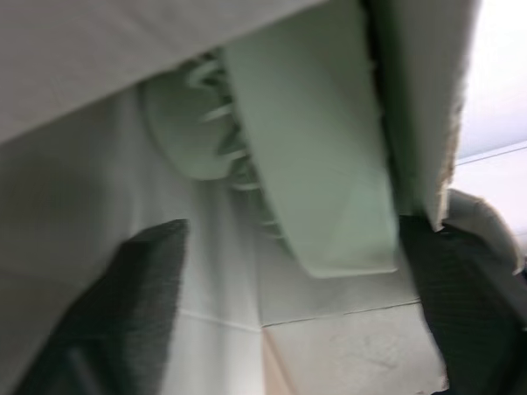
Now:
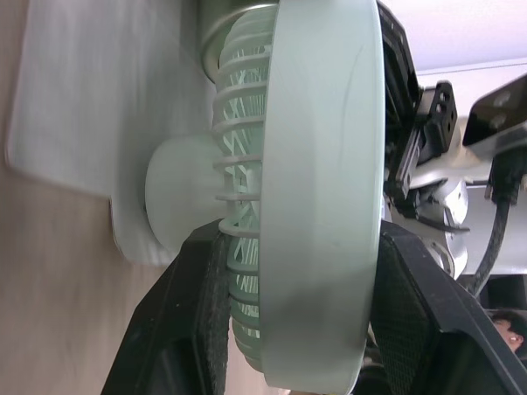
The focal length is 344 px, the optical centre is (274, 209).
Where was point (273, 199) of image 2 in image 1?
moved
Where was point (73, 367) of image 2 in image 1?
out of view
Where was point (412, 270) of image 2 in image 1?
on the gripper
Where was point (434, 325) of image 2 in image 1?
on the gripper
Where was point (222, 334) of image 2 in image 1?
on the gripper
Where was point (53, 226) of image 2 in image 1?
out of view
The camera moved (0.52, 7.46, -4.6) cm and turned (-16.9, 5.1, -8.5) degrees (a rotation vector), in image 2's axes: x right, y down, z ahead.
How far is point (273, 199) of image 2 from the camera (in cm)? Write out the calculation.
Match in image 1: it moved, so can't triangulate
Depth by eye ≈ 6.8 cm
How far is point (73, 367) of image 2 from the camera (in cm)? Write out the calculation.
Match in image 1: out of view, so can't triangulate
Depth by eye ≈ 12.0 cm
